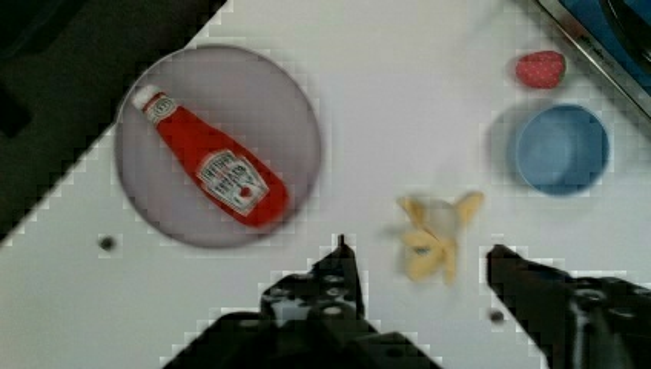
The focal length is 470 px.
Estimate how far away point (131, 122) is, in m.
0.56
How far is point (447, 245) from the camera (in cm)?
58.0
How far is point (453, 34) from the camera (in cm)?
58.9
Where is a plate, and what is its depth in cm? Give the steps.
Position in the image: (146, 192)
Edges: (115, 146), (321, 146)
Apparent size = 321 - 115 = 206 px
Physical size ≈ 24.3 cm
Distance from the camera = focal length · physical size / apparent size = 470 · 24.3 / 206 = 55.4 cm
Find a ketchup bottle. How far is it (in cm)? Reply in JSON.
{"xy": [211, 171], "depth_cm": 54.7}
